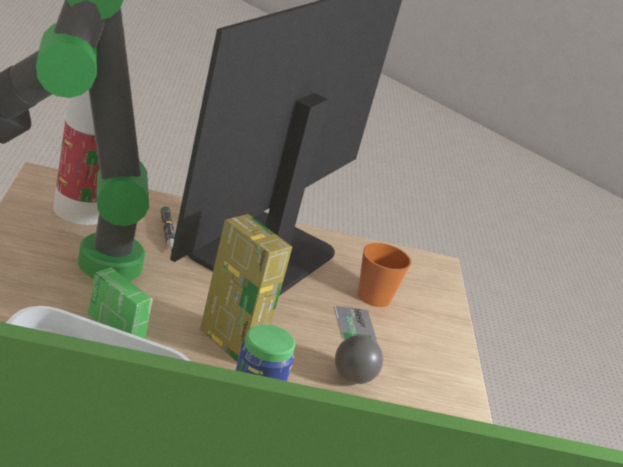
The distance separating the card at pixel [354, 322] and the marker at pixel [167, 226] is roughly 0.34 m.
Between the marker at pixel [167, 226] and the box at pixel [119, 303], the one that comes first in depth is the box.
Between the point at [157, 85] and the point at [242, 321], the nearer to the camera turns out to be the point at [242, 321].
Looking at the point at [98, 76] and the card at pixel [354, 322], the camera sits closer to the point at [98, 76].
The ball at pixel [359, 359] has a depth from the camera of 1.38 m.
Measured from the camera, the point at [120, 169] is 1.42 m away.
